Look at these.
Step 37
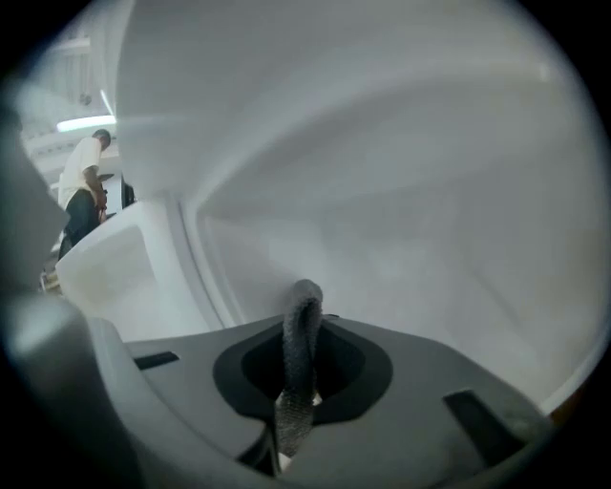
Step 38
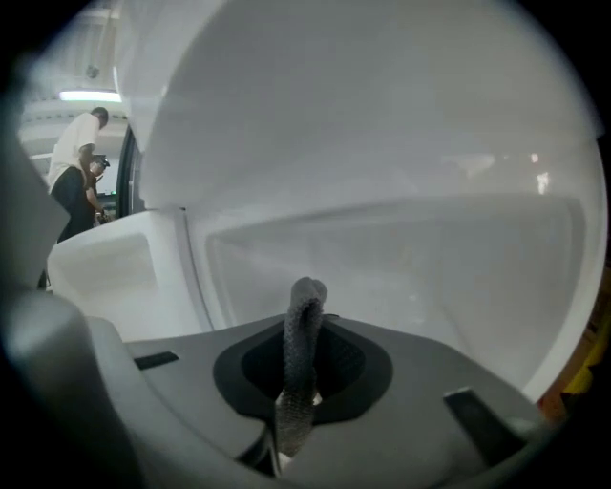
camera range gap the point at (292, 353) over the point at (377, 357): 2.9 centimetres
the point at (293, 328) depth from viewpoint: 8.1 centimetres
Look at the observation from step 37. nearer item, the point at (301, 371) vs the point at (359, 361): The point at (359, 361)
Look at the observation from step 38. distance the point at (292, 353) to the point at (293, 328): 1.9 centimetres
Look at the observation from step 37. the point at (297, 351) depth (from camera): 7.9 centimetres
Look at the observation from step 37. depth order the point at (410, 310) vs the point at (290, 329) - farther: The point at (410, 310)
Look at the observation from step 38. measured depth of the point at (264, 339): 6.6 centimetres
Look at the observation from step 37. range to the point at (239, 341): 6.1 centimetres
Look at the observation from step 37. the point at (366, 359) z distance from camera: 5.0 centimetres
